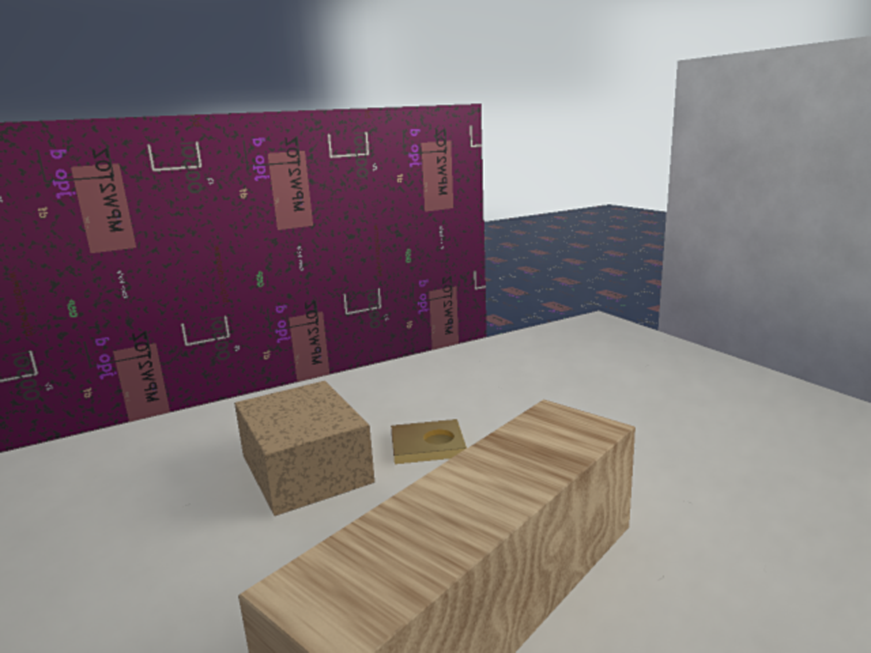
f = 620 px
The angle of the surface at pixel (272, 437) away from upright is 90°.
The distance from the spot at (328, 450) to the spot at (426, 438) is 10.9 centimetres.
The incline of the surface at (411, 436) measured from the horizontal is 0°.
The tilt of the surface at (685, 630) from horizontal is 0°.
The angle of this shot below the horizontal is 19°.
